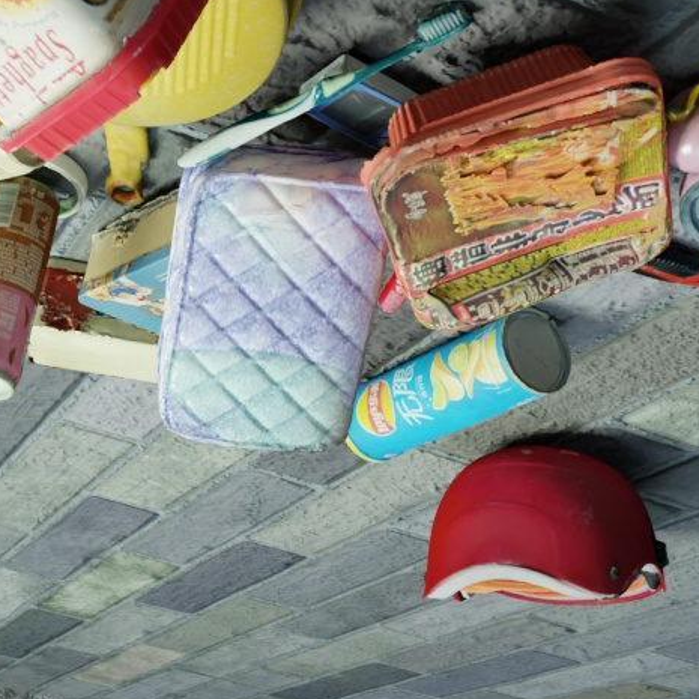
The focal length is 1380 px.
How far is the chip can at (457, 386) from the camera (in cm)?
110.6
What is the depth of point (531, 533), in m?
1.20
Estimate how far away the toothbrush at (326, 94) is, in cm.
77.8
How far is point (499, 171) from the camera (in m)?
0.75
